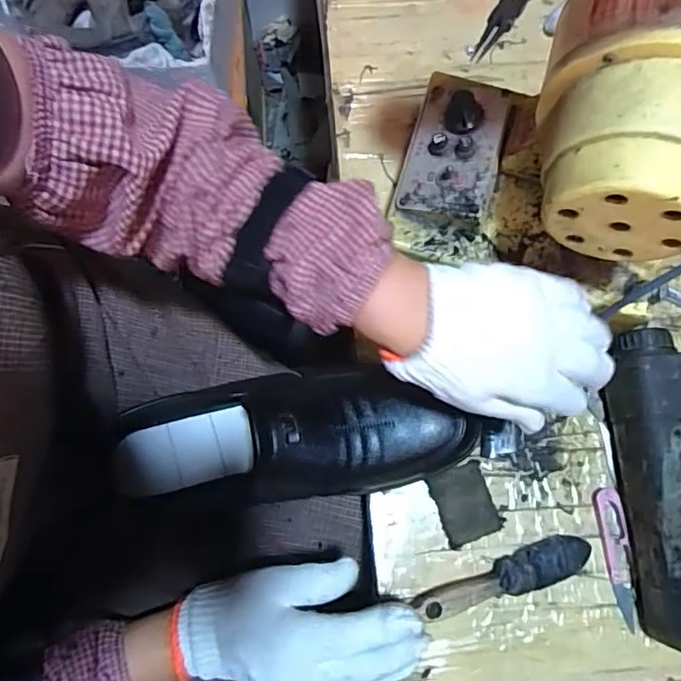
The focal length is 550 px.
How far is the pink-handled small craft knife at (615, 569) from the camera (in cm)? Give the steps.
Edges: (602, 487), (634, 632)
True span across the line of sight ≈ 11.4 cm
Apparent span = √((634 - 602)² + (632 - 487)²) = 148 px
Distance = focal length × true span / apparent span = 550 × 11.4 / 148 = 42.4 cm
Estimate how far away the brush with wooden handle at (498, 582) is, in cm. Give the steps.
Edges: (418, 613), (590, 544)
True span across the line of sight ≈ 13.6 cm
Apparent span = √((590 - 418)² + (613 - 544)²) = 185 px
Distance = focal length × true span / apparent span = 550 × 13.6 / 185 = 40.4 cm
